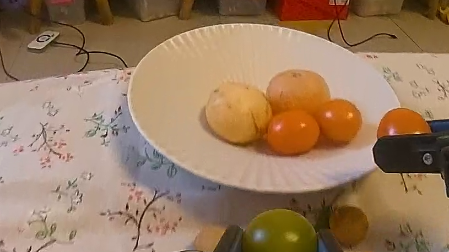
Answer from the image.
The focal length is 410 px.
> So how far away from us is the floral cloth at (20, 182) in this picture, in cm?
25.1
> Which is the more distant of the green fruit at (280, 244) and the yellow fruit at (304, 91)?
yellow fruit
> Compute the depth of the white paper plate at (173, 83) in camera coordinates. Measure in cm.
32.5
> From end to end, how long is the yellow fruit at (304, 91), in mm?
50
